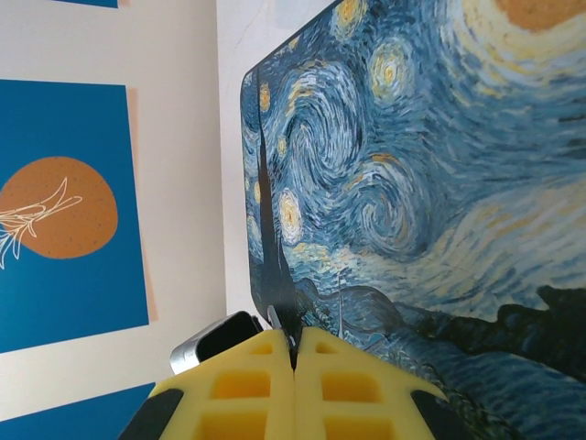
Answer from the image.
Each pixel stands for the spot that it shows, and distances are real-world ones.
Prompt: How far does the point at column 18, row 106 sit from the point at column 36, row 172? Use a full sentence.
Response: The estimated distance from the point at column 18, row 106 to the point at column 36, row 172 is 9.4 cm.

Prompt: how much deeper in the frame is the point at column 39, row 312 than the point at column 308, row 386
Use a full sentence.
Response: The difference in camera distance, the point at column 39, row 312 minus the point at column 308, row 386, is 51.0 cm.

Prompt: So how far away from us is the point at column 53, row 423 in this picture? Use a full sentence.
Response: Relative to the camera, the point at column 53, row 423 sits at a depth of 62.7 cm.

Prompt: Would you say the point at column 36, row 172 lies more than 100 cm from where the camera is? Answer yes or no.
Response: No

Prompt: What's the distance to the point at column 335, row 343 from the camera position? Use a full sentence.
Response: Measured from the camera, the point at column 335, row 343 is 8.1 cm away.

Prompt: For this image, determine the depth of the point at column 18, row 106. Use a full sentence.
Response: Along the camera's viewing axis, the point at column 18, row 106 is 50.6 cm out.

